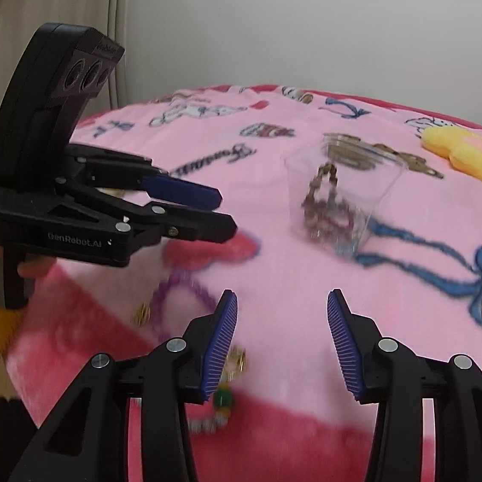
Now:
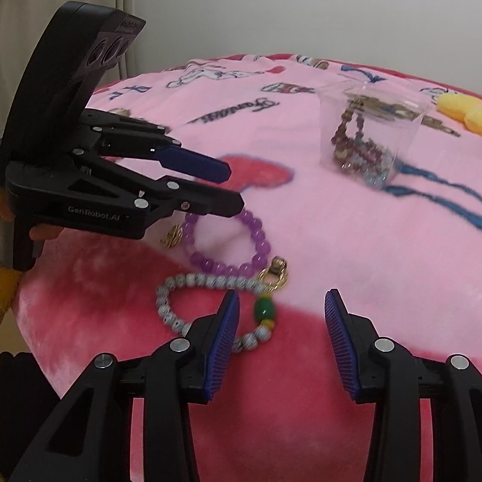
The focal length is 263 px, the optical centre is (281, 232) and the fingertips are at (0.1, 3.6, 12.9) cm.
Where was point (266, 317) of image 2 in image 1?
[224, 405]
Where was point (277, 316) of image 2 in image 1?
[234, 405]
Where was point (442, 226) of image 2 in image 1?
[412, 301]
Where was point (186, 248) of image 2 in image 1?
[154, 328]
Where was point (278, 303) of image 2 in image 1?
[236, 392]
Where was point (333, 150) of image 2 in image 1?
[303, 216]
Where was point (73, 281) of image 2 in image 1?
[55, 348]
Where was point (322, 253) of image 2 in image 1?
[283, 340]
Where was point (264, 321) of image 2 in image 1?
[222, 408]
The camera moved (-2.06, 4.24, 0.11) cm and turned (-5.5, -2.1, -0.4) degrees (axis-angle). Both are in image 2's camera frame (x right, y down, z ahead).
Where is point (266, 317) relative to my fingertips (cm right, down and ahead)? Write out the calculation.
Match in image 1: (224, 405)
Lens distortion: too large to triangulate
Depth ≈ 13.3 cm
Right of the camera ≈ -0.8 cm
Down from the camera ≈ 4.5 cm
Offset = (right, down, depth) − fingertips = (-0.8, 4.5, 13.3) − (0.1, 3.6, 12.9) = (-0.9, 0.9, 0.4) cm
Would closing now pinch that exact spot? yes
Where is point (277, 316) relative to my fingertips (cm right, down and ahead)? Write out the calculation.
Match in image 1: (234, 405)
Lens distortion: too large to triangulate
Depth ≈ 14.1 cm
Right of the camera ≈ -0.2 cm
Down from the camera ≈ 4.7 cm
Offset = (right, down, depth) − fingertips = (-0.2, 4.7, 14.1) − (0.1, 3.6, 12.9) = (-0.3, 1.1, 1.2) cm
Would closing now pinch that exact spot? maybe
